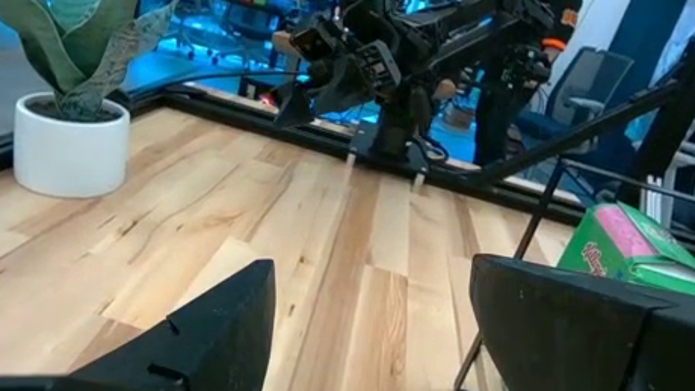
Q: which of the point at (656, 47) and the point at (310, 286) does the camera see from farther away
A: The point at (656, 47)
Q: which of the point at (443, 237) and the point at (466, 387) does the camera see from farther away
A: The point at (443, 237)
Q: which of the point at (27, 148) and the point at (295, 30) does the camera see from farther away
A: The point at (295, 30)
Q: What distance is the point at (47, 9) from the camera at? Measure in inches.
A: 15.1 inches
